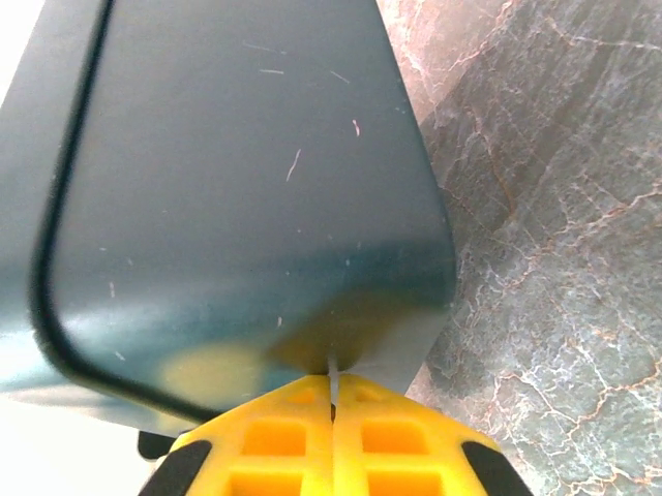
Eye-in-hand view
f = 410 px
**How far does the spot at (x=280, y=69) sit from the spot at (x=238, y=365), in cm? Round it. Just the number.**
6

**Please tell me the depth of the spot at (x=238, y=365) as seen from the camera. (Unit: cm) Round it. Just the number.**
7

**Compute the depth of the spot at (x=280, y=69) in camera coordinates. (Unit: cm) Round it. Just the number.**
8

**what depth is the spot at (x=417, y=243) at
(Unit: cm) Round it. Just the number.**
6

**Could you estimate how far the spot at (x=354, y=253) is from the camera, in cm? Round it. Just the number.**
6

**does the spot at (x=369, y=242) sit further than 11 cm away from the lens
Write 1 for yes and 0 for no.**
0

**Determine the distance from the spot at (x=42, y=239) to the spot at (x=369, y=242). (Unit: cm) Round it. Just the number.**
5

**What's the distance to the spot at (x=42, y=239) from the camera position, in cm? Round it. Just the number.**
6

